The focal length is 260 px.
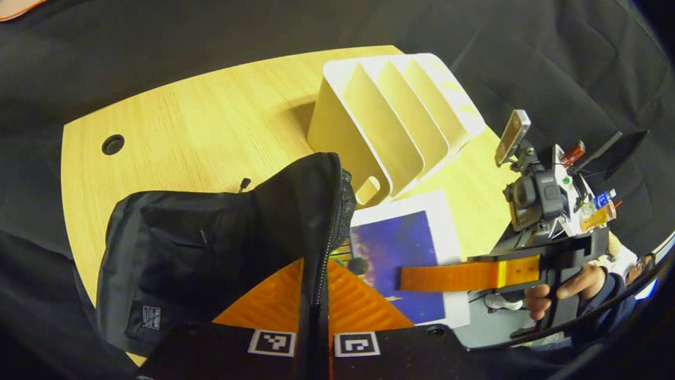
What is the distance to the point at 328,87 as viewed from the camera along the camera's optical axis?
35.9 cm

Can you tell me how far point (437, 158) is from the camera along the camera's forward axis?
0.464 m

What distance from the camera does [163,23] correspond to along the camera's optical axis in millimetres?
288

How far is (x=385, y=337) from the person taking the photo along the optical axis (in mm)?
70

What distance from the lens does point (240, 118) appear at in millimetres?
483

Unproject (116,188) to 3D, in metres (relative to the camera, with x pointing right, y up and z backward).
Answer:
(-0.405, -0.009, -0.335)

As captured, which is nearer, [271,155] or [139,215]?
[139,215]

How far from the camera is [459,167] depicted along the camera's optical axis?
61.7cm

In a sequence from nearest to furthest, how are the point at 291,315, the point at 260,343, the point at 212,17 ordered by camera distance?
the point at 260,343
the point at 291,315
the point at 212,17

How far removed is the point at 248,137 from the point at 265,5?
34.4cm

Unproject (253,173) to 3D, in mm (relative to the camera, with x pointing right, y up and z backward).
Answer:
(-152, 33, -438)

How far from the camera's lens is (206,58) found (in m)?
0.459

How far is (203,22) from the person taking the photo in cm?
34.8

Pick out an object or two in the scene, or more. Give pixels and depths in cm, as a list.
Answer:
- wooden table (204, 114): 46.1 cm
- black schoolbag (204, 248): 29.5 cm

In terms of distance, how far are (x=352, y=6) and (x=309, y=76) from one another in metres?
0.271

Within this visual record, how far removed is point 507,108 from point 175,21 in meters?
1.309

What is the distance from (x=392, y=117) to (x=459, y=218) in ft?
1.050

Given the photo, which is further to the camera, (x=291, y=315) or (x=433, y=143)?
(x=433, y=143)
